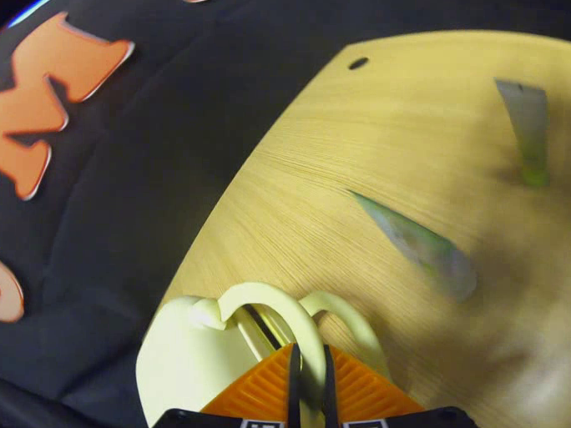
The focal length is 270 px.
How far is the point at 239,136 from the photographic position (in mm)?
543

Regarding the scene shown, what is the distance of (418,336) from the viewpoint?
178 millimetres

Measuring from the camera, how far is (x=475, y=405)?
10.9 centimetres

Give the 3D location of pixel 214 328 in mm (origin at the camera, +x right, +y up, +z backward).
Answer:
(-53, -92, -172)

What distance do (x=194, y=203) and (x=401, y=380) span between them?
53.2cm

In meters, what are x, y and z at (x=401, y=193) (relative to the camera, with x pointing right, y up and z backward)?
(0.122, 0.026, -0.262)

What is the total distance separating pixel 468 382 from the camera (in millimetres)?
126

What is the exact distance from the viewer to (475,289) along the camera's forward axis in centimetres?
16.5

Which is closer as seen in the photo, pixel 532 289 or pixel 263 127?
pixel 532 289

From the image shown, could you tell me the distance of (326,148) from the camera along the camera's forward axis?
395mm

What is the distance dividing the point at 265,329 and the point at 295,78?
1.743 ft

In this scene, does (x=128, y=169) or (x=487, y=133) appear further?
(x=128, y=169)

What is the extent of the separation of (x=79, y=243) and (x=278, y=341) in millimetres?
509

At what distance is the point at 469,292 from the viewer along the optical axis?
0.548 ft

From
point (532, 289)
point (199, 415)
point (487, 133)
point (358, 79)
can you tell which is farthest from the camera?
point (358, 79)

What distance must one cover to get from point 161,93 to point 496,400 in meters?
0.657

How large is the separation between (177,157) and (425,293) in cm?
52.0

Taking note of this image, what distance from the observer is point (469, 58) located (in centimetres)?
28.1

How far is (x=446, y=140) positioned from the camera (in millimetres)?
253

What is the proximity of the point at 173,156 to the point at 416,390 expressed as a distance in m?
0.582

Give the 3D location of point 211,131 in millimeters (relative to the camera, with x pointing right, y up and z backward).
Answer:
(-154, 194, -514)

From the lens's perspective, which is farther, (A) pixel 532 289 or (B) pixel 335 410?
(A) pixel 532 289

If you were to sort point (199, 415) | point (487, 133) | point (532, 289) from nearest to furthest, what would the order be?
1. point (199, 415)
2. point (532, 289)
3. point (487, 133)
